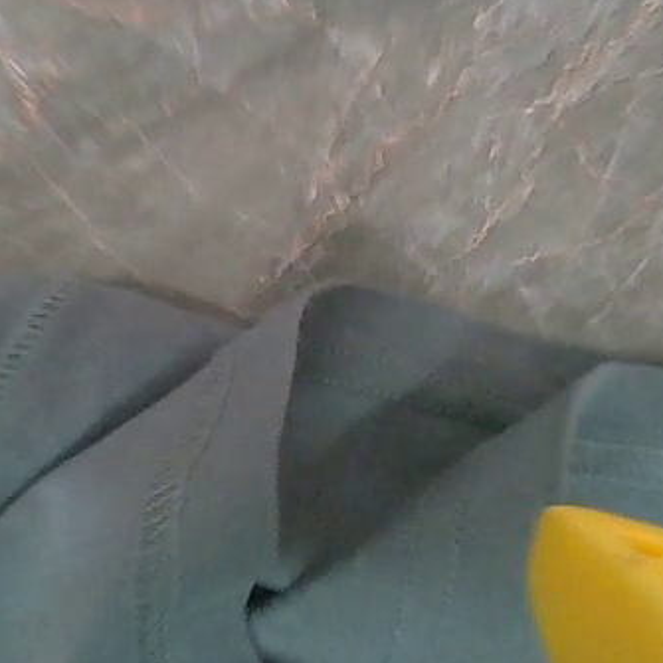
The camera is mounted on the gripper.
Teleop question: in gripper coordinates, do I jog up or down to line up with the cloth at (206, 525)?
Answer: down
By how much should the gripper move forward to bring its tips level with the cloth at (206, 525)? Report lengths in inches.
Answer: 0.9
